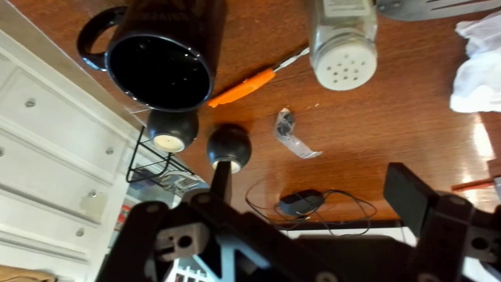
Prompt: In terms of actual physical length, which is longer, the white perforated cap at [346, 63] or the black mouse at [298, 204]?
A) the white perforated cap
B) the black mouse
Response: B

Prompt: The white perforated cap at [346, 63] is the goal: which vertical direction on screen gets the black mouse at [298, 204] there?
A) up
B) down
Response: A

Prompt: Look at the black mug at [159, 59]: is the white perforated cap at [346, 63] to its left or its right in the photo?
A) left
B) right
Response: B

Prompt: Relative to the black mouse at [298, 204], which way is the black mug at [159, 59] in the photo: right or left?
A) left
B) right
Response: A

Prompt: The black mug at [159, 59] is the goal: which vertical direction on screen gets the black mouse at [298, 204] there?
A) up
B) down
Response: A

Prompt: Does sliding the black mug at [159, 59] across to the black mouse at [298, 204] bring it closer to the camera or take it farther from the camera?
A) closer
B) farther
Response: B

Prompt: does moving the black mouse at [298, 204] to the white perforated cap at [346, 63] mean bringing it closer to the camera or farther from the camera?
A) farther
B) closer
Response: B

